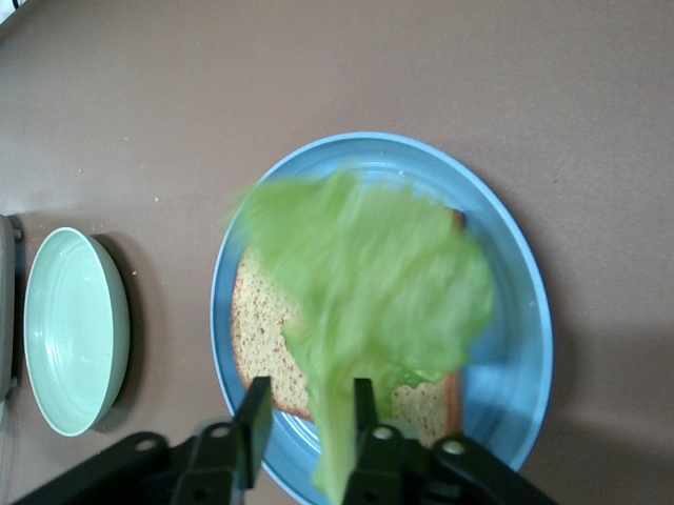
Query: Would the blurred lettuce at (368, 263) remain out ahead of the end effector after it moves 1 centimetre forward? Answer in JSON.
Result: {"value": true}
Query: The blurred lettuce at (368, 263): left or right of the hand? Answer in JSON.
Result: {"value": "right"}
